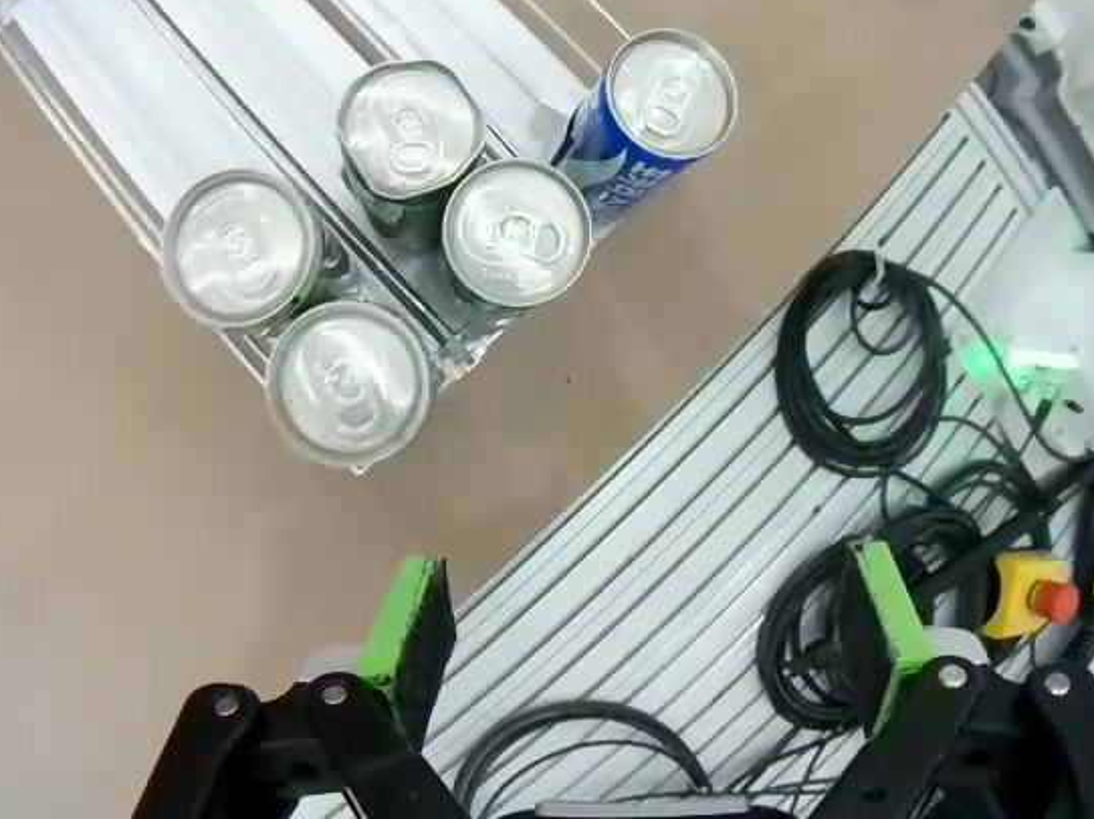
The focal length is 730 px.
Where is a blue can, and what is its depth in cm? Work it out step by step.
Pixel: (659, 111)
Endpoints: (608, 69), (681, 168)
Size in the image = sqrt((681 - 608)**2 + (168 - 69)**2) = 123 px
Physical size ~ 4.5 cm
Distance = focal length * physical size / size in the image = 730 * 4.5 / 123 = 26.7 cm
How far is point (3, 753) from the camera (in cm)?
33.1
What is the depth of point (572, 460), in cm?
39.1
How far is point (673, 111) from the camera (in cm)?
25.6
